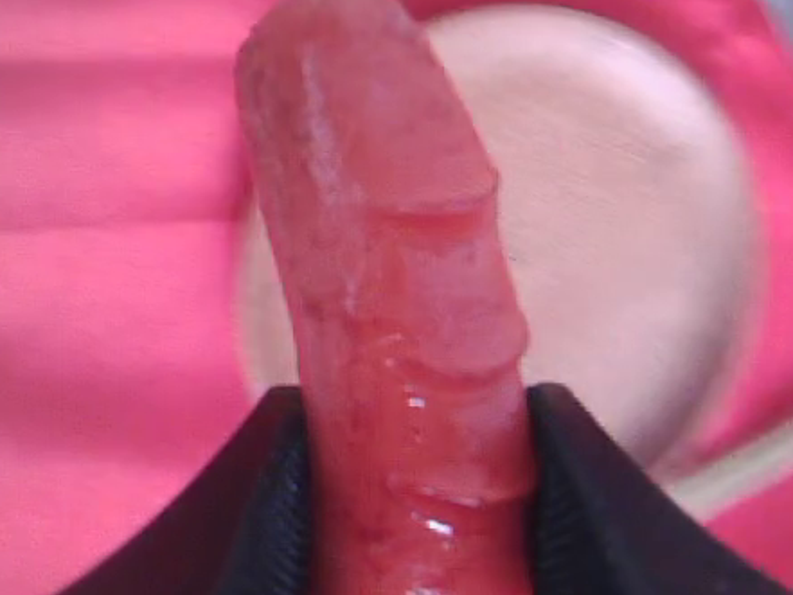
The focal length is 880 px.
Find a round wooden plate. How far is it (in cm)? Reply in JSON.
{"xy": [630, 222], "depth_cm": 25.8}
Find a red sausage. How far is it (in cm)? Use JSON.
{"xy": [378, 259], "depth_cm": 9.8}
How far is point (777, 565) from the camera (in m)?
0.290
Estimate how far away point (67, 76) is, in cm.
21.0
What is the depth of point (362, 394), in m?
0.096
